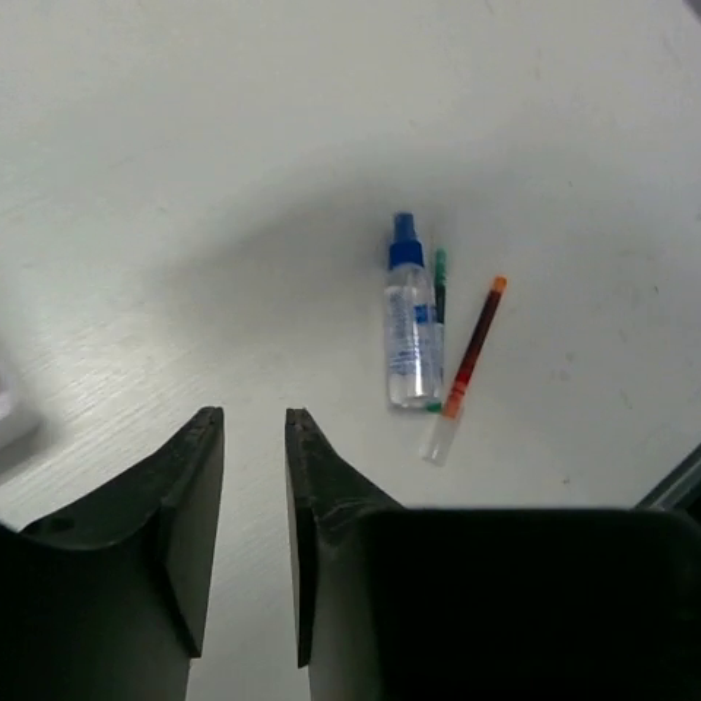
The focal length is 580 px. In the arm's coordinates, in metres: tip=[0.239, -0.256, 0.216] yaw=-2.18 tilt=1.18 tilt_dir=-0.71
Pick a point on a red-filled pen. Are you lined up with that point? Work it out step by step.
Red-filled pen: pixel (457, 390)
Spot straight below the gripper: (191, 479)
Gap right in the image ≈ 0.174 m
Gap up in the image ≈ 0.060 m
Image right, in the arm's axes = (cos(yaw), sin(yaw)) = (cos(-2.18), sin(-2.18)) = (-0.572, -0.820)
Image up, in the arm's axes = (-sin(yaw), cos(yaw)) = (0.820, -0.572)
Move = gap right · image right + gap up · image up = 0.174 · (-0.572, -0.820) + 0.060 · (0.820, -0.572) = (-0.050, -0.177) m
Target = tip + move = (0.239, -0.256) + (-0.050, -0.177) = (0.189, -0.433) m
Distance to move = √((-0.050)² + (-0.177)²) = 0.184 m
Lined up (within 0.02 m)? 0.184 ≥ 0.02, so no
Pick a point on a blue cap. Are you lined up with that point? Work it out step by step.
Blue cap: pixel (406, 247)
Spot straight below the gripper: (191, 479)
Gap right in the image ≈ 0.134 m
Gap up in the image ≈ 0.151 m
Image right, in the arm's axes = (cos(yaw), sin(yaw)) = (cos(-2.18), sin(-2.18)) = (-0.572, -0.820)
Image up, in the arm's axes = (-sin(yaw), cos(yaw)) = (0.820, -0.572)
Move = gap right · image right + gap up · image up = 0.134 · (-0.572, -0.820) + 0.151 · (0.820, -0.572) = (0.047, -0.196) m
Target = tip + move = (0.239, -0.256) + (0.047, -0.196) = (0.286, -0.452) m
Distance to move = √(0.047² + (-0.196)²) = 0.202 m
Lined up (within 0.02 m)? 0.202 ≥ 0.02, so no
